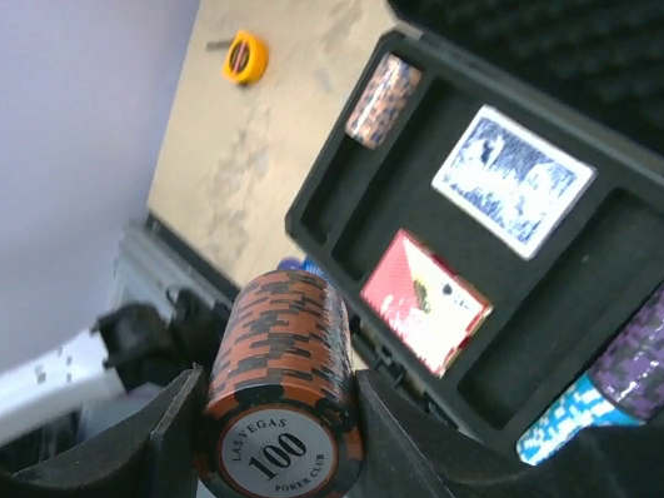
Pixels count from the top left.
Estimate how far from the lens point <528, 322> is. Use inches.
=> 15.0 in
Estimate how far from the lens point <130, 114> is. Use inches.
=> 29.8 in
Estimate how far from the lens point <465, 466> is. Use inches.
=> 2.8 in
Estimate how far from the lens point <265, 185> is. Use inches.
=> 24.6 in
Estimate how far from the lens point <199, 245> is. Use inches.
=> 28.1 in
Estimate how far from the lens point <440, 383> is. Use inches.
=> 15.9 in
